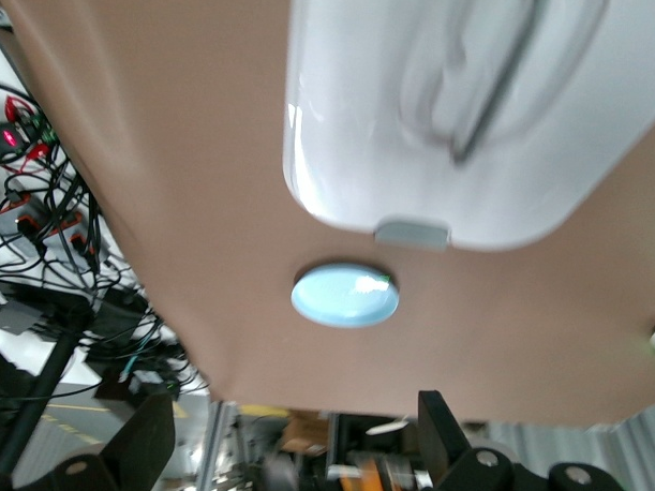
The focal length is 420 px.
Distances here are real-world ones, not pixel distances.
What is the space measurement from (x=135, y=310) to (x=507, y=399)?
91.2cm

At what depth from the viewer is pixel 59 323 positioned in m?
0.855

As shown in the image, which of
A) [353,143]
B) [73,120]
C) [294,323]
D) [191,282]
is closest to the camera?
[353,143]

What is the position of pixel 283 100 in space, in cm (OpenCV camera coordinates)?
(-4.7, -15.6, 44.4)

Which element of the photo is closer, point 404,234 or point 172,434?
point 172,434

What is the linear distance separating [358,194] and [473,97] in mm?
111

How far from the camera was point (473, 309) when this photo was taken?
0.731 metres

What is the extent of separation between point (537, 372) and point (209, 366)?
30.36 inches

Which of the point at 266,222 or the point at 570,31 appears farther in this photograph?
the point at 266,222

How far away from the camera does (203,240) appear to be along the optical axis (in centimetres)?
64.3

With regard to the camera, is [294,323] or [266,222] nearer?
[266,222]

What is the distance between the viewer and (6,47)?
1.431ft

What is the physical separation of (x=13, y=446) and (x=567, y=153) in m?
0.976

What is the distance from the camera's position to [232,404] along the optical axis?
1287 mm

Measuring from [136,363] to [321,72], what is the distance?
94.0cm

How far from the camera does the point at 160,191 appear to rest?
1.857ft

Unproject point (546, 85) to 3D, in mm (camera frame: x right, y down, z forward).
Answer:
(133, -98, 253)

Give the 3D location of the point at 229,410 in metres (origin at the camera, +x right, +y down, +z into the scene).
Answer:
(-0.300, 0.505, 1.263)

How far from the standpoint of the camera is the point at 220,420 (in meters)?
1.215

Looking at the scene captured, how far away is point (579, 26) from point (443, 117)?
8.5cm

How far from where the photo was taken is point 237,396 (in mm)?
1200

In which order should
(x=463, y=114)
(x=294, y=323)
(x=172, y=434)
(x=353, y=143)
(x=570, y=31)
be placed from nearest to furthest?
(x=172, y=434), (x=570, y=31), (x=463, y=114), (x=353, y=143), (x=294, y=323)

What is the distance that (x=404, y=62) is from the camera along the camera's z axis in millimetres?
249
